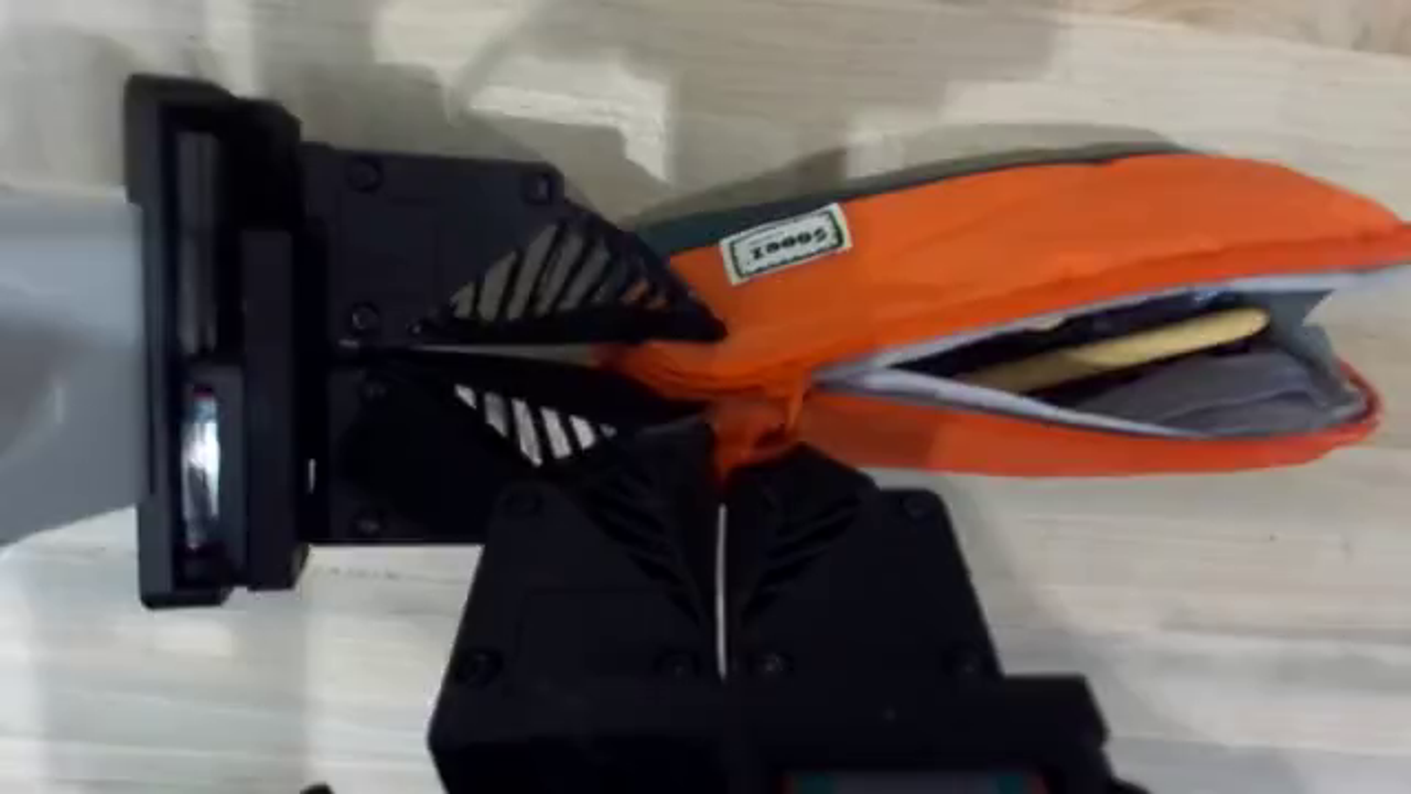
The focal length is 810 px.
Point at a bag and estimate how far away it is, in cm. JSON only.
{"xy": [1125, 274], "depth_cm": 20.6}
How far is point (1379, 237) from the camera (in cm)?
21.5
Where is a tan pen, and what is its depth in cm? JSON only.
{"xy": [1054, 367], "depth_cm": 25.8}
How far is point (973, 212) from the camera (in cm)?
23.1
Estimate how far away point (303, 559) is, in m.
0.17
